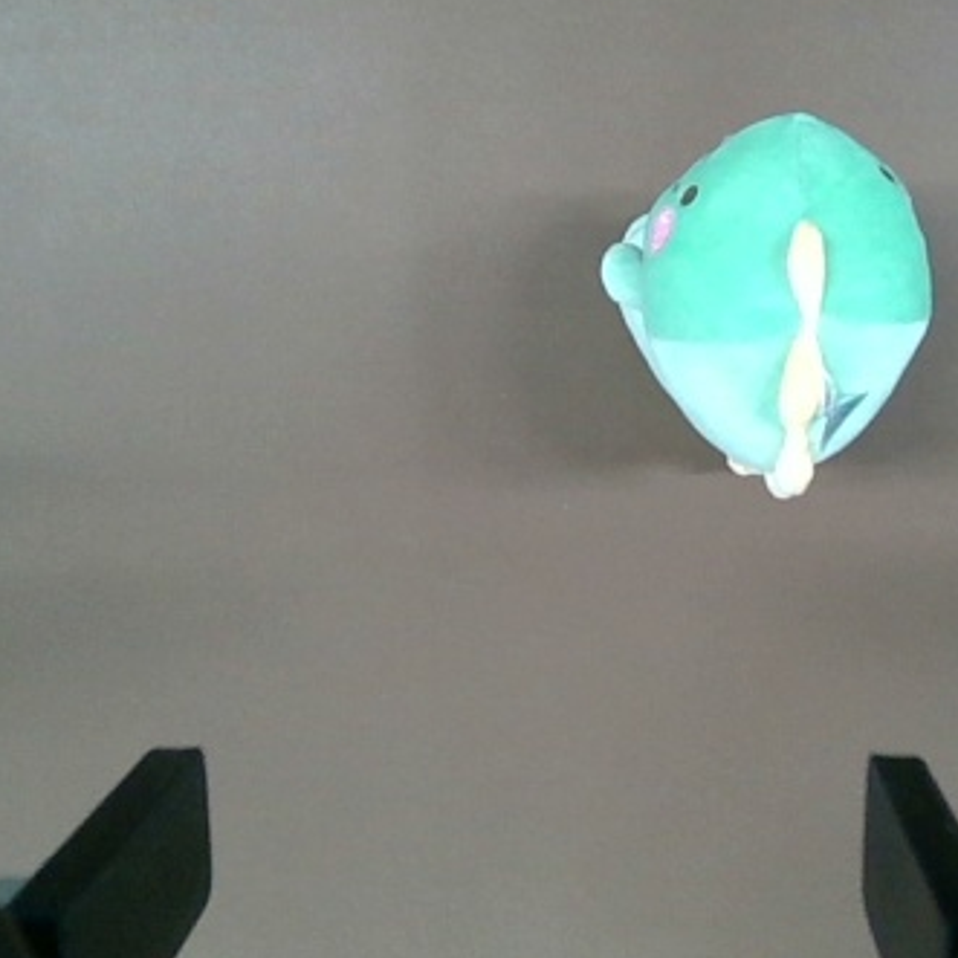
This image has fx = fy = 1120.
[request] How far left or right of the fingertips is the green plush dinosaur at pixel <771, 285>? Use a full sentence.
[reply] The left-right offset of the green plush dinosaur at pixel <771, 285> with respect to the end effector is 62 mm to the right.
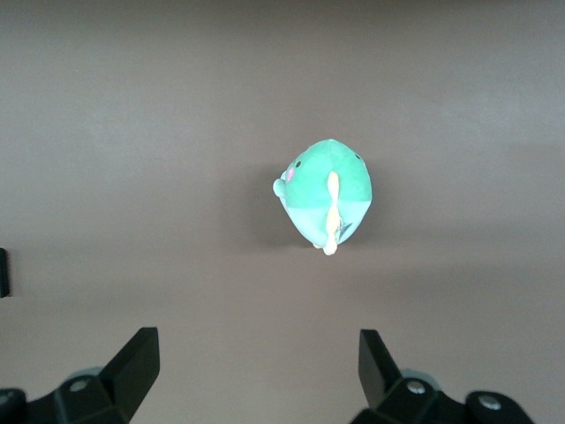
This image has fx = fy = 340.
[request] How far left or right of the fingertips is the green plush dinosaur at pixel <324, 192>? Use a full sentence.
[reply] The left-right offset of the green plush dinosaur at pixel <324, 192> with respect to the end effector is 56 mm to the right.
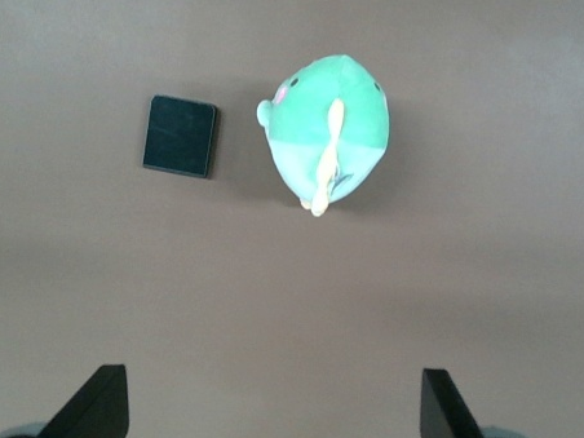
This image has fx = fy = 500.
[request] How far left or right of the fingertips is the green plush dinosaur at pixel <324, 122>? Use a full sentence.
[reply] The left-right offset of the green plush dinosaur at pixel <324, 122> with respect to the end effector is 23 mm to the right.
